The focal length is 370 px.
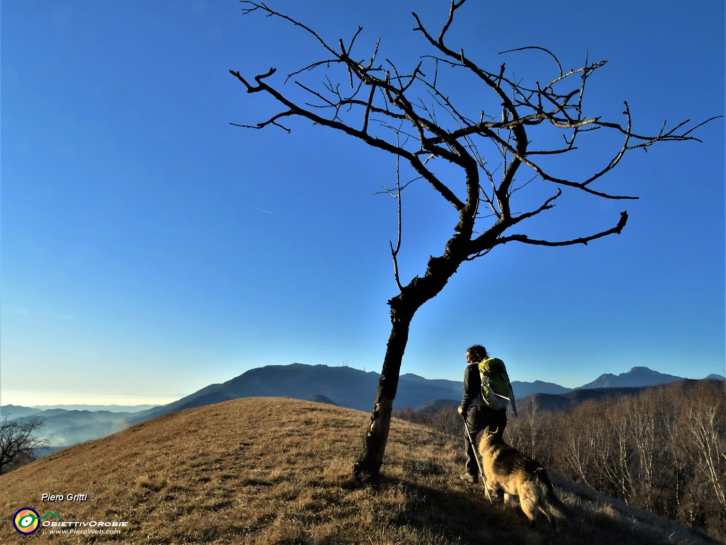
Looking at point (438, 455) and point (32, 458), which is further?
point (32, 458)

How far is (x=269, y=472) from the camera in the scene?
8641 mm

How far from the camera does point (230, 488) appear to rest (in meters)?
7.70

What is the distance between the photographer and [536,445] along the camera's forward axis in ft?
188

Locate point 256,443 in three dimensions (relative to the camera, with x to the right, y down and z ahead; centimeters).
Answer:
(-354, 569, 1236)

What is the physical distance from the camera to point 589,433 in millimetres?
63344

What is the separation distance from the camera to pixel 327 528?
5254 mm

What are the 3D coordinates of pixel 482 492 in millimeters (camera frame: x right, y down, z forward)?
(2214, 4068, 6852)

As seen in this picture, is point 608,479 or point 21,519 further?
point 608,479

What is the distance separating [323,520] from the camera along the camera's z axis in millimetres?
5645

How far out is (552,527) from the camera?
528cm

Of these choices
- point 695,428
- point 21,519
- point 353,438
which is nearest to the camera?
point 21,519

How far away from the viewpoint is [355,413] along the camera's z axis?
21125 millimetres

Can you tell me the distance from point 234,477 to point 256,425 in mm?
7961

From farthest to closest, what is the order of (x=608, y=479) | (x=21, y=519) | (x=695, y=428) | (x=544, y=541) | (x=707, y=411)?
(x=707, y=411) > (x=695, y=428) > (x=608, y=479) > (x=21, y=519) > (x=544, y=541)

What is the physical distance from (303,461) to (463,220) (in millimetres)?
7068

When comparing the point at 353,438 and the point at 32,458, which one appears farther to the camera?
the point at 32,458

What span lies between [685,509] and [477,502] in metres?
41.4

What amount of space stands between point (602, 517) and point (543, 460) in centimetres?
5591

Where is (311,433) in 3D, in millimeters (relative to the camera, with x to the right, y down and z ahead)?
(-1884, 5880, 13508)

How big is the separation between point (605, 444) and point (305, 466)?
61.7 meters

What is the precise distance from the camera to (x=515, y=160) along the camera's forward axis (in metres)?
7.11

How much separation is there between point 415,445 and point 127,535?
8.58 meters
